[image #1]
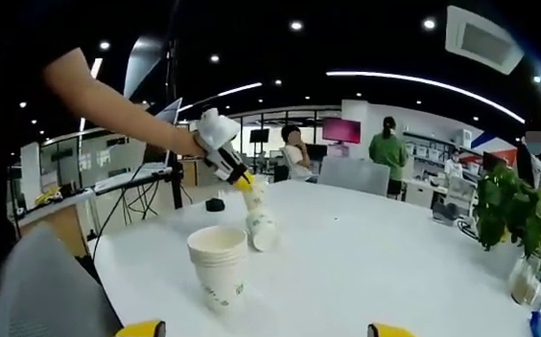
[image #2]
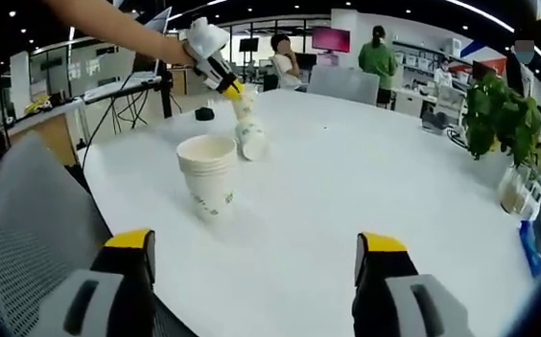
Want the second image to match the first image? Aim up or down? Up.
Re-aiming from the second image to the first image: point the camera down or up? Up.
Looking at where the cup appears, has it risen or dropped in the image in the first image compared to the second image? Dropped.
